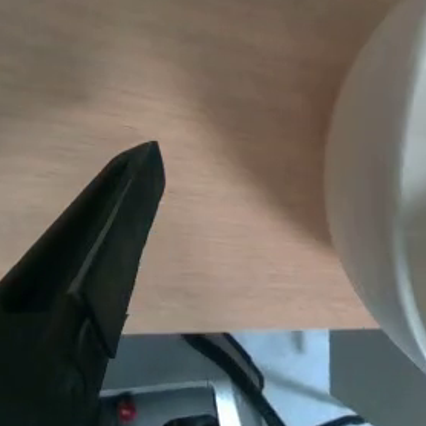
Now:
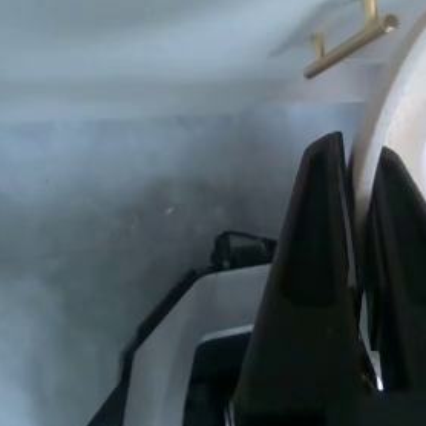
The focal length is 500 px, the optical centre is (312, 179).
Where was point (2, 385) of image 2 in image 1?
out of view
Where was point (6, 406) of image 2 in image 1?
out of view
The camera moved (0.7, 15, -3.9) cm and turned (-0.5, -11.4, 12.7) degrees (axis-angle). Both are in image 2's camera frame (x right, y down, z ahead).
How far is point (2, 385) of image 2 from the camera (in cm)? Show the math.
Same point in image 1: out of view, so can't triangulate
Depth by eye ≈ 83.5 cm
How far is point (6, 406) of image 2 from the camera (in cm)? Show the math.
Same point in image 1: out of view, so can't triangulate
Depth by eye ≈ 84.1 cm
